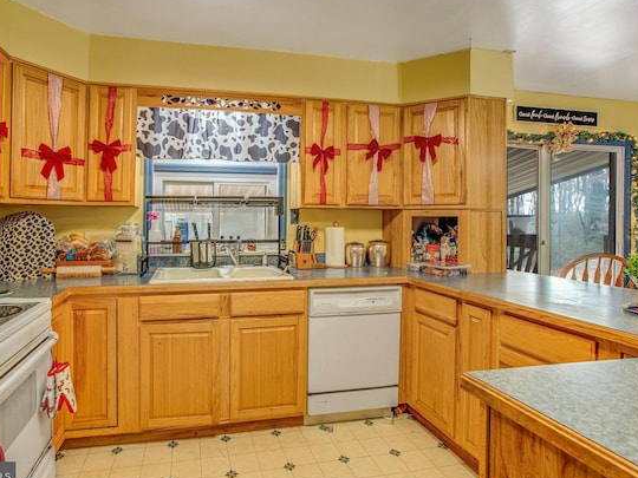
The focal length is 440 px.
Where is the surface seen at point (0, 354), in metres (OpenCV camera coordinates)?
(-1.03, 0.37, 1.41)

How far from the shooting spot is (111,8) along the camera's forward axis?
2416 millimetres

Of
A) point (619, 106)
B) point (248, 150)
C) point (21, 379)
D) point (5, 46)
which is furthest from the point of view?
point (619, 106)

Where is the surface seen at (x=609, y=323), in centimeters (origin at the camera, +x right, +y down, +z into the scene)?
(102, 30, 158)

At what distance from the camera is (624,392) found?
920 mm

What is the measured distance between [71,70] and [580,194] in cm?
440

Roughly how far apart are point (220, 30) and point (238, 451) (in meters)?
2.46

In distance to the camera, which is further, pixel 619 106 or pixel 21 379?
pixel 619 106

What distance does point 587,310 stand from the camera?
70.2 inches

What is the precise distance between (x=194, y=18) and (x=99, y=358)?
1988 mm

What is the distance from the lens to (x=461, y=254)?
3062 mm

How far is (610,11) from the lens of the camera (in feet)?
8.06

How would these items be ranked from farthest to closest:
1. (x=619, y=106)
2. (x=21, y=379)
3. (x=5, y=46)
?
(x=619, y=106) > (x=5, y=46) > (x=21, y=379)

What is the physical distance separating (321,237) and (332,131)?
2.64 ft

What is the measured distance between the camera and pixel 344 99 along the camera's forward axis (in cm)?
312

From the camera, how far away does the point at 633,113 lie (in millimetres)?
4267

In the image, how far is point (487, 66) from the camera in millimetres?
2991

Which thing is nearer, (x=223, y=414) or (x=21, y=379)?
(x=21, y=379)

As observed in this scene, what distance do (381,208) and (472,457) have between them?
1.68m

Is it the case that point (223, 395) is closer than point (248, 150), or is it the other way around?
point (223, 395)

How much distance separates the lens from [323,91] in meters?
3.08

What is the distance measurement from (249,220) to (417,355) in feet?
4.95

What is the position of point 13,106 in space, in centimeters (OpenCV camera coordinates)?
(-168, -73, 239)
